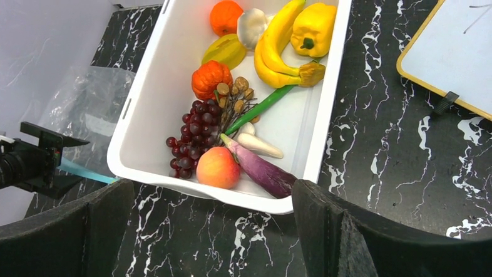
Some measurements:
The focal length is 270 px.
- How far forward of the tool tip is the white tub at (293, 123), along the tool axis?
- Roughly 25.6 cm ahead of the tips.
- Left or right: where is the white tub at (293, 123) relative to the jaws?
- Right!
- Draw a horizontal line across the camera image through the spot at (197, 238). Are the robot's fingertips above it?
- Yes.
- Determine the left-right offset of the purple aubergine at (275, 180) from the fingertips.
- For the purple aubergine at (275, 180): 8.4 cm right.
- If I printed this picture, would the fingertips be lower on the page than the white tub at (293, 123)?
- Yes.
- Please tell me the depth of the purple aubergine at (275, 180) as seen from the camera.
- Somewhere near 40.9 cm.
